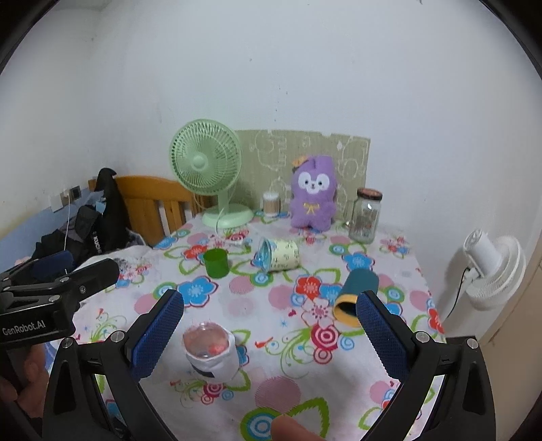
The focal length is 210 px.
In the real scene, the floral tablecloth at [305, 343] and the point at [197, 342] are separated by 0.161 m, point to point.
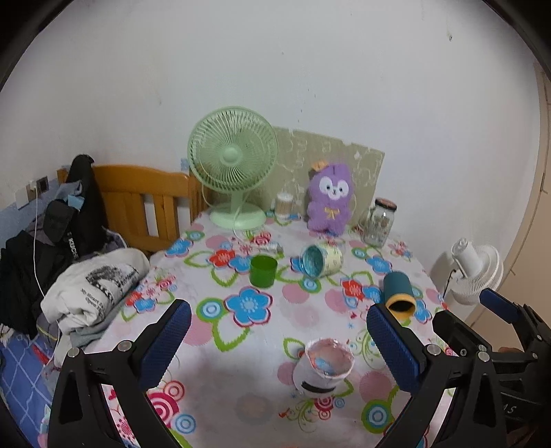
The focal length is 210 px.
In the real scene, the point at [117, 292] and the worktop at [220, 385] are separated by 0.402 m, point to point.
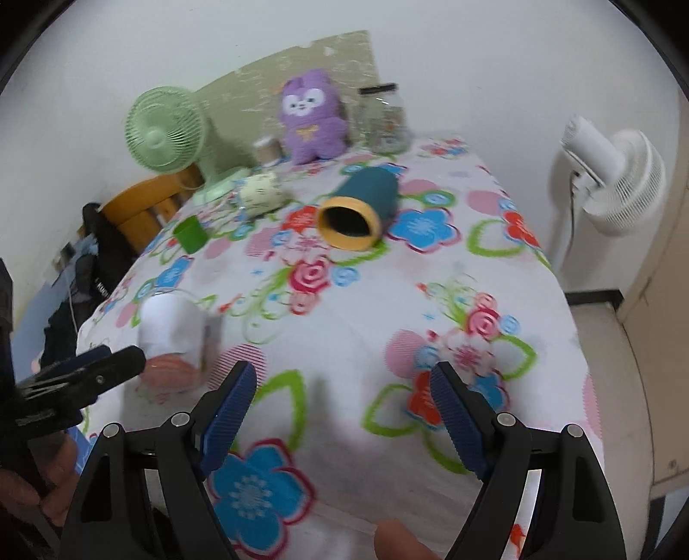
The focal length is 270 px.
In the real scene, the point at [279, 99] and the point at [423, 481] are separated by 0.728 m, point to point.
